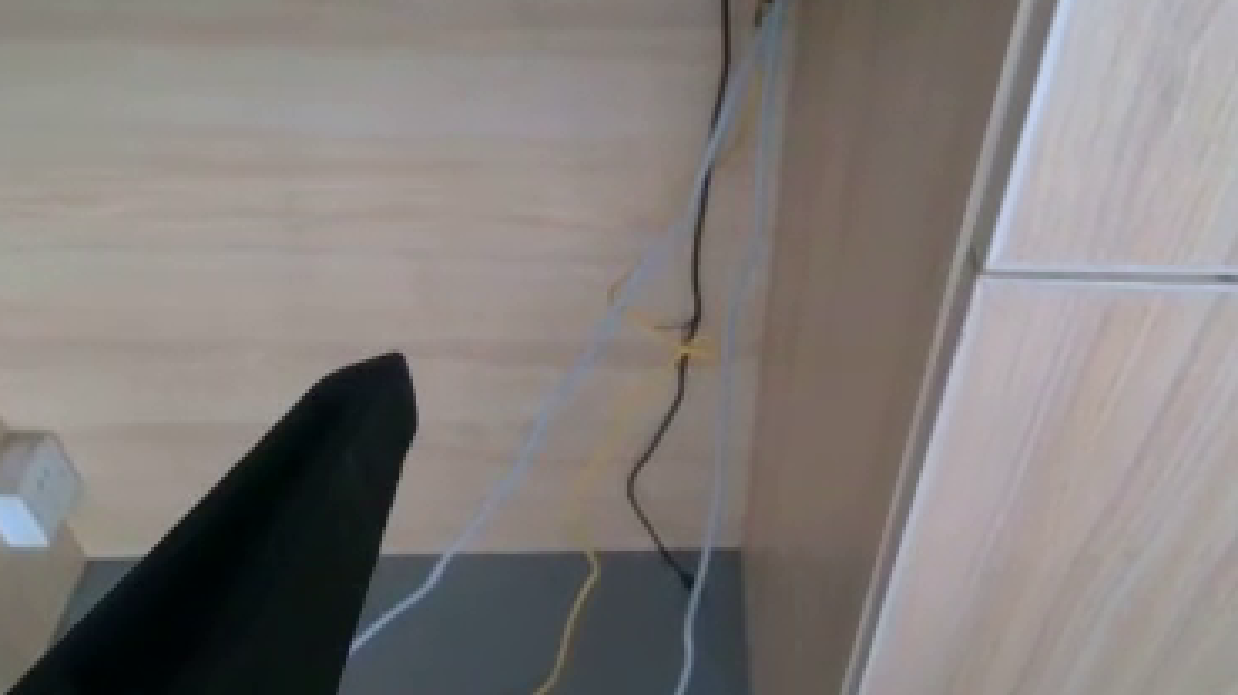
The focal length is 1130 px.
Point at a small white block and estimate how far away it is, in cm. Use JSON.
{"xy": [28, 498], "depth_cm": 109.1}
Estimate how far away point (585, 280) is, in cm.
104.3
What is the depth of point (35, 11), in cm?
82.6
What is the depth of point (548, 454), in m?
1.213
